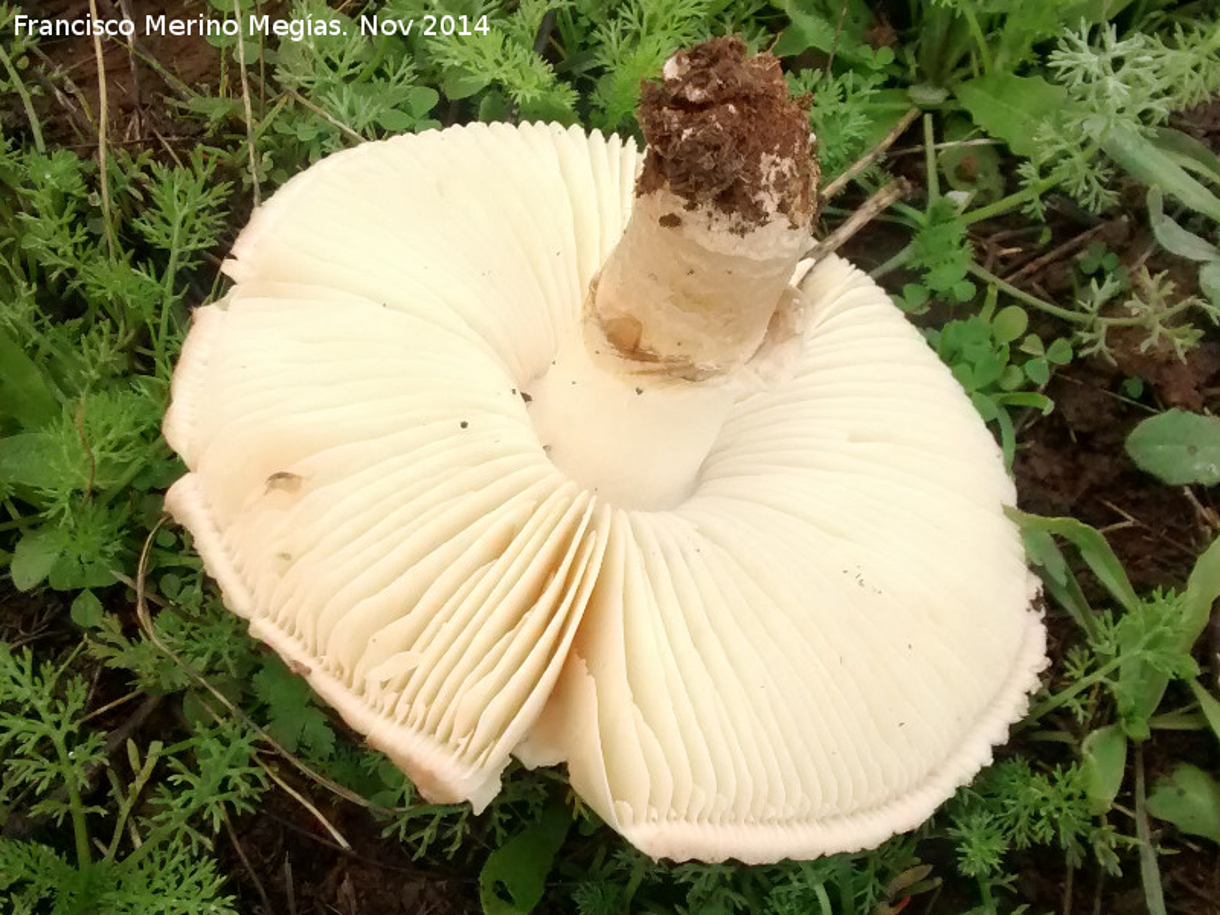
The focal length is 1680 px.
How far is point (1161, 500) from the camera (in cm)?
27.3
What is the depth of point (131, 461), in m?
0.238
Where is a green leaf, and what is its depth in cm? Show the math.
Position in the image: (1088, 552)
Endpoints: (1005, 508), (1138, 598)
Size in pixels = √((1138 − 1005)² + (598 − 508)²) = 161 px
Real size ≈ 2.4 cm
Depth = focal length × real size ÷ size in pixels = 1680 × 2.4 ÷ 161 = 25.0 cm
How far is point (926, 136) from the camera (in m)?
0.283
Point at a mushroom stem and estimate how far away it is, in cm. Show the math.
Position in the image: (709, 217)
Endpoints: (673, 375), (743, 43)
Size in pixels = √((743 − 673)² + (375 − 43)²) = 339 px
Real size ≈ 3.6 cm
Depth = focal length × real size ÷ size in pixels = 1680 × 3.6 ÷ 339 = 17.8 cm
